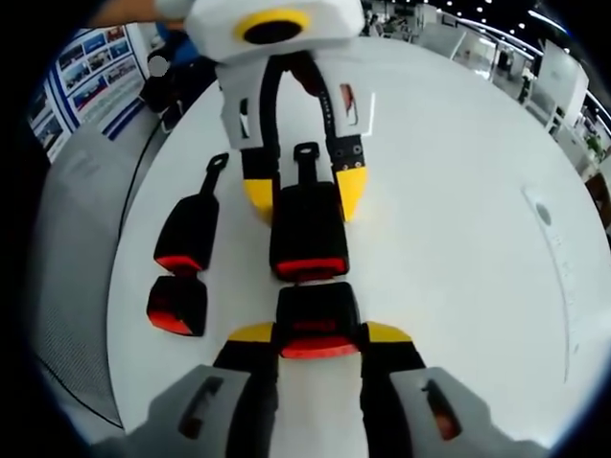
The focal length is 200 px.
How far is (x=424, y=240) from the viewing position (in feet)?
0.478

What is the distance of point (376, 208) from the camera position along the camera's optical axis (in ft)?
0.548

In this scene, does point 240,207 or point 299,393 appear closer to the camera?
point 299,393

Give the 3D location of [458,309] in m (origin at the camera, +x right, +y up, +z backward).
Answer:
(0.117, -0.061, -0.113)

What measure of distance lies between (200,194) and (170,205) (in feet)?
0.249

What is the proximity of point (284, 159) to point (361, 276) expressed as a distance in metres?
0.149

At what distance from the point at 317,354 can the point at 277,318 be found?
1.25 inches

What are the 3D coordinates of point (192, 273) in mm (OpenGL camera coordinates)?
(-94, -36, -146)

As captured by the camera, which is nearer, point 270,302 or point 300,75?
point 300,75

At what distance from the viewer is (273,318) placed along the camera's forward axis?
13.3cm

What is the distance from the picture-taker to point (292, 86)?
13.35 inches

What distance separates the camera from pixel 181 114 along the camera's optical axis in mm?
1277

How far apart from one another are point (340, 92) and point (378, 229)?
0.107 m

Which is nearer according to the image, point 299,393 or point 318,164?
point 299,393

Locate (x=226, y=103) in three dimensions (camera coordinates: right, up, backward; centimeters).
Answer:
(-5.0, 8.0, -10.3)

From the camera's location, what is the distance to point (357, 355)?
0.112m

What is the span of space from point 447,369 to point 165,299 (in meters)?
0.216

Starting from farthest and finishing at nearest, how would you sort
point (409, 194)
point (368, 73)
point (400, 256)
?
point (368, 73) → point (409, 194) → point (400, 256)

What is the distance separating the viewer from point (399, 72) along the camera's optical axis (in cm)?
36.6

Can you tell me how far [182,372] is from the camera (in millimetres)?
115

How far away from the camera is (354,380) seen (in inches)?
4.08

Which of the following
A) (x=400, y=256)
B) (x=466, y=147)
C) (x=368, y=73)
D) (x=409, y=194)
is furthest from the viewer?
(x=368, y=73)

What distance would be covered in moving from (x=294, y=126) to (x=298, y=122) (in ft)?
0.042
